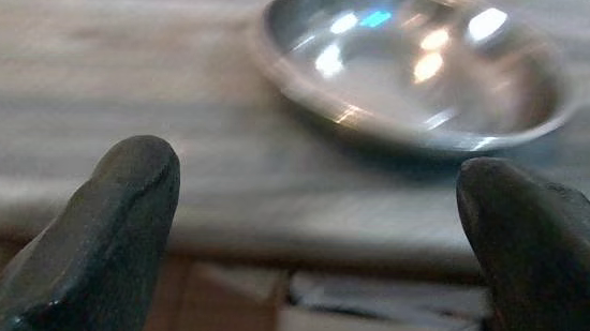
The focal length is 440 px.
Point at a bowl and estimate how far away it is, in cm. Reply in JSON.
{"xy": [409, 64], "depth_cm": 25.0}
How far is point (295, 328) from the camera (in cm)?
79.1
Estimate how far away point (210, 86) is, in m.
0.22
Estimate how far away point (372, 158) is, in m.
0.19
